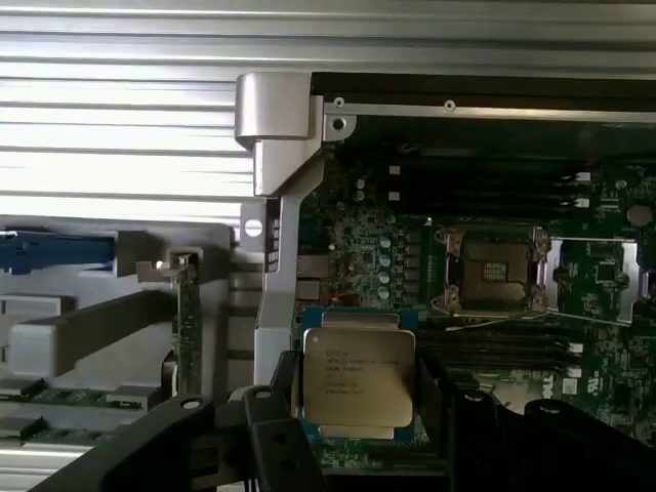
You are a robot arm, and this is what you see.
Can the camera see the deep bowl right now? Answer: no
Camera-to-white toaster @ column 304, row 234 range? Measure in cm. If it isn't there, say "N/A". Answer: N/A
Of the two, the chip @ column 359, row 381 and the surface at column 429, row 309, which is closest to the camera? If it isn't there, say "N/A". Answer: the chip @ column 359, row 381
